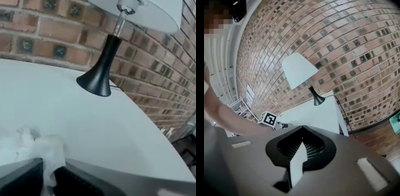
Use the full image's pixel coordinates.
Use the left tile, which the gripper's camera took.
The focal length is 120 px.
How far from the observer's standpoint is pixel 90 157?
14.5 cm

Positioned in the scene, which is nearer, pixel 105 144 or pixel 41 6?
pixel 105 144

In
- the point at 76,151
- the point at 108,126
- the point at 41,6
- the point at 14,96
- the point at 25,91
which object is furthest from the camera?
the point at 41,6

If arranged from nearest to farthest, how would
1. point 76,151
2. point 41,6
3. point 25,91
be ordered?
point 76,151 < point 25,91 < point 41,6

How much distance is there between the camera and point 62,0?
10.22 inches

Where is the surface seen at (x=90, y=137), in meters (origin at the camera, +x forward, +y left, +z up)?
(0.173, 0.009, -0.056)

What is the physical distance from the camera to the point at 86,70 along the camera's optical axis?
42.0 cm

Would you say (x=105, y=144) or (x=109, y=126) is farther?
(x=109, y=126)

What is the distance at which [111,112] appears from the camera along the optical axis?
0.866 feet

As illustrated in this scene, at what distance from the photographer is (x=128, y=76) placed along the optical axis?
0.542 m

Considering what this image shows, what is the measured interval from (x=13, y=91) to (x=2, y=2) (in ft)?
0.780

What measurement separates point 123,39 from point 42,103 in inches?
14.48

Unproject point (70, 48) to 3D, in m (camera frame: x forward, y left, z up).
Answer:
(0.348, 0.075, 0.149)

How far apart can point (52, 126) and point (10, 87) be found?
11.1 cm

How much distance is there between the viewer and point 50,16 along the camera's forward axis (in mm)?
266

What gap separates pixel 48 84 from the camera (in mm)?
240

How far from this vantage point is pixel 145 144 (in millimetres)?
228

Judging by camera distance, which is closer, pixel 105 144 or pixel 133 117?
pixel 105 144

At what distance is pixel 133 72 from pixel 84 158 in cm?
46.9

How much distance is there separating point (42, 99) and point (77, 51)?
0.231 m

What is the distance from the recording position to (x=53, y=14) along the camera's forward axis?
26.8cm

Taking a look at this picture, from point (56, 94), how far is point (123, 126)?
139 millimetres

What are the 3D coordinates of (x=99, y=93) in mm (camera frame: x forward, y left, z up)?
(305, -3, 11)
